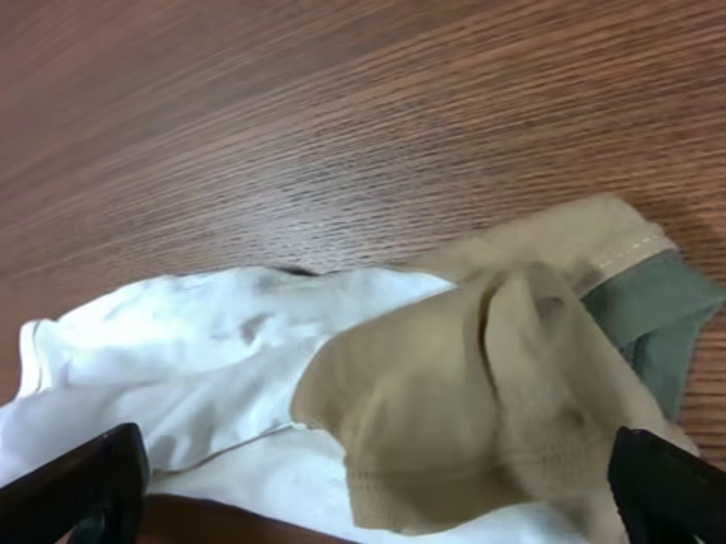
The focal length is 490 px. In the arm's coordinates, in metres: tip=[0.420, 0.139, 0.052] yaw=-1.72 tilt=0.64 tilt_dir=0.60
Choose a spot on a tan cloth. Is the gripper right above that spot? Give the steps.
Tan cloth: at (474, 393)
Where the gripper would land: (455, 406)
Offset right in the picture ≈ 0.004 m
Offset up in the picture ≈ 0.004 m
Picture right, in the arm's axes = (cos(yaw), sin(yaw)) = (cos(-1.72), sin(-1.72)) = (-0.149, -0.989)
Picture up, in the arm's axes = (-sin(yaw), cos(yaw)) = (0.989, -0.149)
Move = offset right × picture right + offset up × picture up = 0.004 × (-0.149, -0.989) + 0.004 × (0.989, -0.149) = (0.003, -0.005) m
Target = tip + move = (0.420, 0.139) + (0.003, -0.005) = (0.423, 0.134) m
Length of the move = √(0.003² + (-0.005)²) = 0.006 m
Lined up (within 0.02 m)? 0.006 < 0.02, so yes
